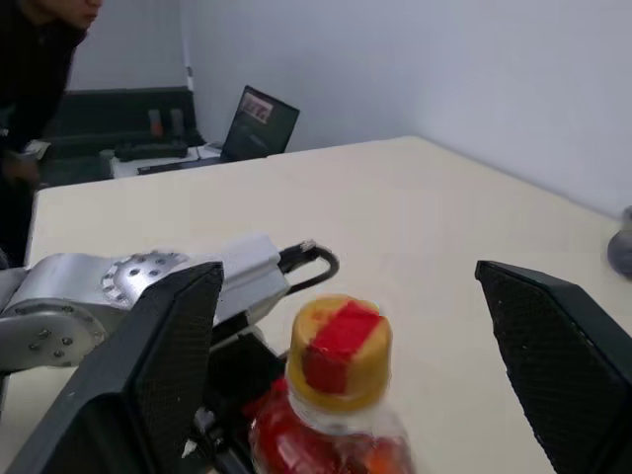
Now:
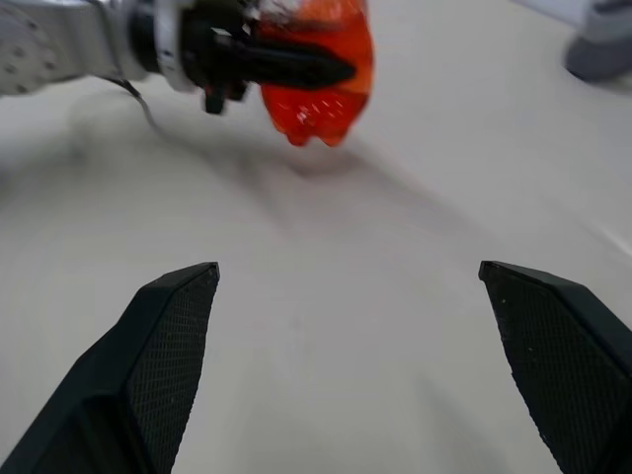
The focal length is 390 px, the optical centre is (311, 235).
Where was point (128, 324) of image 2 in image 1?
on the gripper
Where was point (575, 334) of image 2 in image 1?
on the gripper
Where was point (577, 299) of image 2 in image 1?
on the gripper
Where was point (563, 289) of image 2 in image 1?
on the gripper
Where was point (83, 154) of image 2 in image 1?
hidden
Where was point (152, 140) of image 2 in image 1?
hidden
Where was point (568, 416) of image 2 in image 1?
on the gripper
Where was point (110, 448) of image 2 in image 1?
on the gripper
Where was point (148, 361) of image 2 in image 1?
on the gripper
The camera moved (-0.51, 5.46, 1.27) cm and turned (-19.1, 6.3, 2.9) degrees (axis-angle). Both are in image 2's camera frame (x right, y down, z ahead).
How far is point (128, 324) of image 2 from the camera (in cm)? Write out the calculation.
In image 1: it moves with the camera, so can't triangulate
Depth ≈ 6.7 cm
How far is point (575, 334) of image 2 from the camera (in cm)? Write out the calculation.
In image 1: it moves with the camera, so can't triangulate
Depth ≈ 6.7 cm
